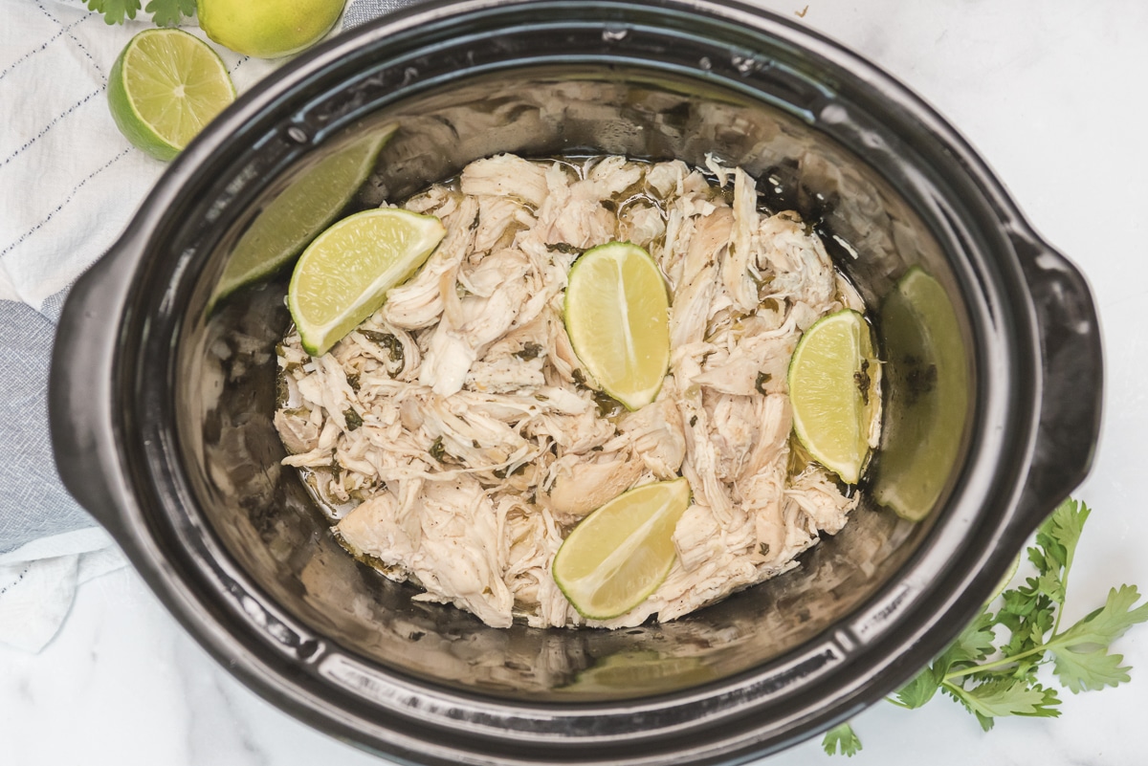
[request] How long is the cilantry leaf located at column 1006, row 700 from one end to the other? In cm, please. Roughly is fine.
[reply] Approximately 5 centimeters.
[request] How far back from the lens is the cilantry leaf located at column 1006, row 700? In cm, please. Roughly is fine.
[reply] Approximately 49 centimeters.
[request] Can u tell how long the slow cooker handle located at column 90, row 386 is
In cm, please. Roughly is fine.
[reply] Approximately 9 centimeters.
